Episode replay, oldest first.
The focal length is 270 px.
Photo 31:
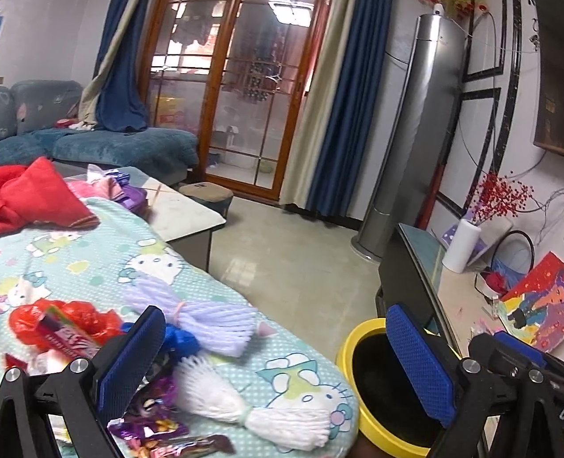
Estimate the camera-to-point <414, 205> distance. ~1.73 m
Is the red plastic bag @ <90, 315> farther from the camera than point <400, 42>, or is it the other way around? point <400, 42>
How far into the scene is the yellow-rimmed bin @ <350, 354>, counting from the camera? ~0.35 m
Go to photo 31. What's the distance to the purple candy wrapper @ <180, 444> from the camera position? ~0.15 m
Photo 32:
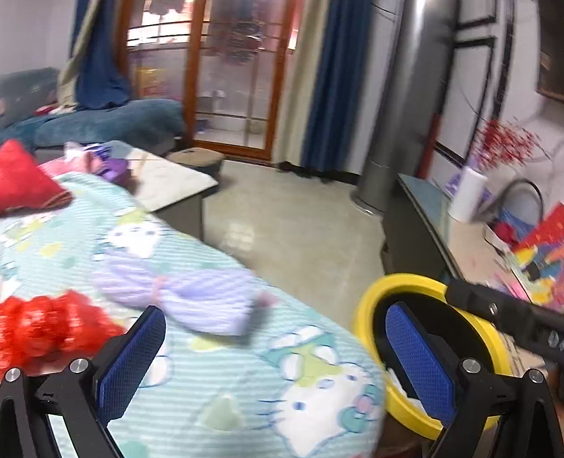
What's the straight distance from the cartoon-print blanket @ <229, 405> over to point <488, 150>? ~1.09 m
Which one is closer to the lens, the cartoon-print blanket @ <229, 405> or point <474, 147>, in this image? the cartoon-print blanket @ <229, 405>
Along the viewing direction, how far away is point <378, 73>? ~1.69 m
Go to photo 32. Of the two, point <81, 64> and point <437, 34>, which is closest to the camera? point <437, 34>
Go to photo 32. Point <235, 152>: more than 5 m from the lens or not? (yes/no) no
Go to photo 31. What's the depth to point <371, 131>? ~1.93 m
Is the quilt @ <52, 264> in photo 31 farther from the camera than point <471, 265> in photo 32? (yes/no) no
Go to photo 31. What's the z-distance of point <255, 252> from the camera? ~1.60 m
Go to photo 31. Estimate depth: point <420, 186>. ~1.67 m
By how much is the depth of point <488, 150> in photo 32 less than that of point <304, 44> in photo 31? 1.19 m
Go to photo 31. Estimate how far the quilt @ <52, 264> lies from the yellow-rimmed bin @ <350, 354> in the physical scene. ~0.46 m
